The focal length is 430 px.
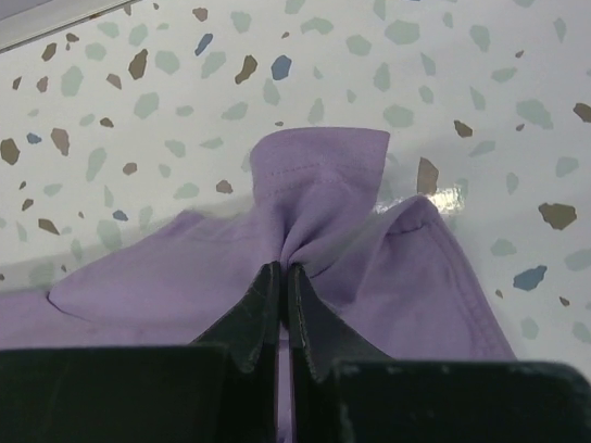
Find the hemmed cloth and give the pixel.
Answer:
(317, 190)

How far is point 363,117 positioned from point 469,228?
0.295ft

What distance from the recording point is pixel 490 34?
248 mm

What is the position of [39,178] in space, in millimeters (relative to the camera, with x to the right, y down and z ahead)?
(-175, -29, 287)

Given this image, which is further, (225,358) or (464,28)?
(464,28)

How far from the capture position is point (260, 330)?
8.8cm

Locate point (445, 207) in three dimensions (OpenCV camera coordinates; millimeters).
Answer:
(87, -8, 249)

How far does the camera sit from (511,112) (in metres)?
0.25

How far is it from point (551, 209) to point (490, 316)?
2.75 inches

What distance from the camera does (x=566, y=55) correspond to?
0.24m

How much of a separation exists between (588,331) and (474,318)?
63 mm

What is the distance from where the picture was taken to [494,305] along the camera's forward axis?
244 millimetres

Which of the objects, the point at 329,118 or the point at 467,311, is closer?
the point at 467,311

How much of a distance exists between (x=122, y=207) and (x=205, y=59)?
0.363ft

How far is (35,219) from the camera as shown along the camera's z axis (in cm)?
28.7

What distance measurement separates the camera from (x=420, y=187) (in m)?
0.25

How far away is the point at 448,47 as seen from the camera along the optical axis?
0.25 m

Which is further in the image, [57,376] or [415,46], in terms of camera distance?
[415,46]
